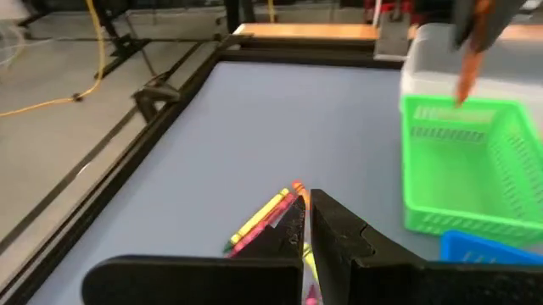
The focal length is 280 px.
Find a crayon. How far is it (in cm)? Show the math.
Location: (268, 207)
Opposite edges: (224, 249), (287, 189)
Size in pixels = √((287 - 224)² + (249 - 189)²) = 87 px
Physical size ≈ 8.8 cm
Depth = focal length × physical size / size in pixels = 280 × 8.8 / 87 = 28.3 cm
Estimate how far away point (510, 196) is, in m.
0.254
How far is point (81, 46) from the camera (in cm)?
289.6
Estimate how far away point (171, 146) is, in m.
0.375
